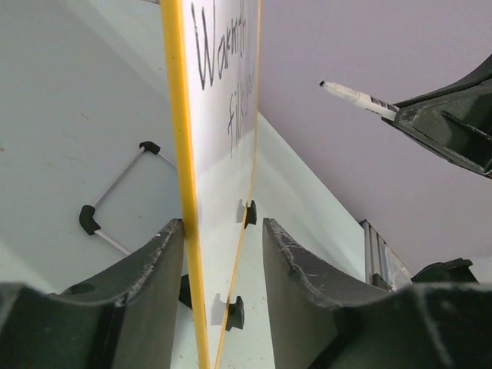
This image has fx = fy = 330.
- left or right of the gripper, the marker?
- Right.
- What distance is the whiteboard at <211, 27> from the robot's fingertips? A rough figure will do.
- 9 cm.
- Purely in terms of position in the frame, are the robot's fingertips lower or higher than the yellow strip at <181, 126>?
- Lower.
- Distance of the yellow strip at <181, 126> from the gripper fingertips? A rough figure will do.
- 5 cm.
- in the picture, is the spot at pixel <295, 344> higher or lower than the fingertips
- Lower.
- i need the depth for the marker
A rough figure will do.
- 25 cm.
